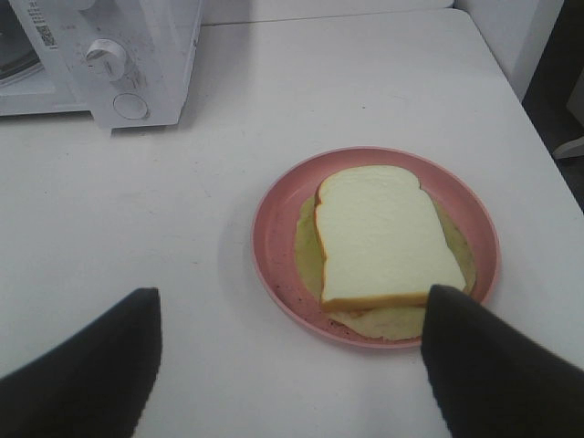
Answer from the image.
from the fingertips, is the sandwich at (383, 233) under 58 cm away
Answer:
Yes.
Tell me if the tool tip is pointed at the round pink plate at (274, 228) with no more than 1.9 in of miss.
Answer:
No.
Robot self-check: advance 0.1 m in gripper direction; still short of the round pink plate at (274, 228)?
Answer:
Yes.
